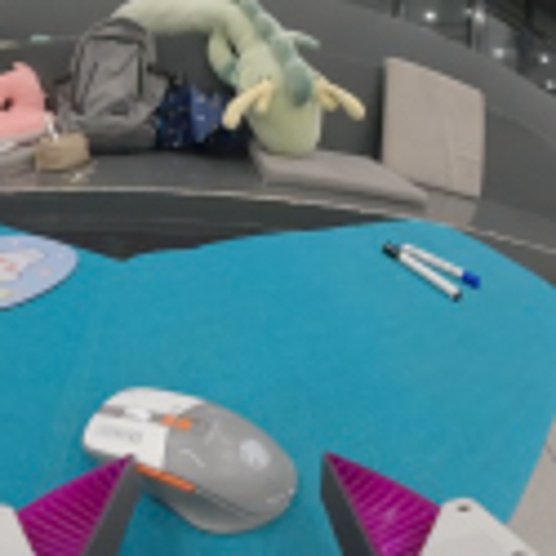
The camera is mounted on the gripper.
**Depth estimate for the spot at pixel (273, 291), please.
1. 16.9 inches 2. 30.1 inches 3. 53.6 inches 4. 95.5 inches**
1

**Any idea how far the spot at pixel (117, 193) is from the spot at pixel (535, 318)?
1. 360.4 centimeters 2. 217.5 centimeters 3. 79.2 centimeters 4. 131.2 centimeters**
3

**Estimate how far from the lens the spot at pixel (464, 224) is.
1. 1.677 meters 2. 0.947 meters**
2

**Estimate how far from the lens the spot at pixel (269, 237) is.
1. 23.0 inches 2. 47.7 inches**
1

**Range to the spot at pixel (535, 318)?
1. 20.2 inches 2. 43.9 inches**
1

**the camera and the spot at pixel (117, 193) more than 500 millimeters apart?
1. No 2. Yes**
2

